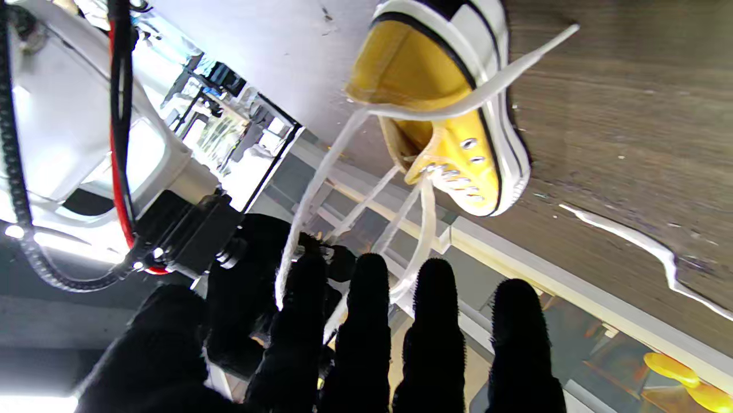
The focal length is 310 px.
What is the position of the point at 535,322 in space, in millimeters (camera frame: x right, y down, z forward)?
(60, 33, 103)

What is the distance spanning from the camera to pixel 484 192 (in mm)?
249

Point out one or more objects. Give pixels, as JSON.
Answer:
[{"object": "sneaker", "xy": [446, 131]}, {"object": "taut strand", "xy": [320, 183]}]

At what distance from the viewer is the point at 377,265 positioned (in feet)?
0.384

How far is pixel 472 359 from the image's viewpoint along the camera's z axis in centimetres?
55.6

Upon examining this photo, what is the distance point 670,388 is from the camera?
38.2 centimetres

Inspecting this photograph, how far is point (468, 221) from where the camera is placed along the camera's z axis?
2.076ft

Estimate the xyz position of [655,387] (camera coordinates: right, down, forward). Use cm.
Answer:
(38.4, 21.0, 39.1)

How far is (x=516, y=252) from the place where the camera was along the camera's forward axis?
1.818 feet

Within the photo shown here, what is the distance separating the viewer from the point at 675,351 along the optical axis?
14.92 inches

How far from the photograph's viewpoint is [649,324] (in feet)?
1.300
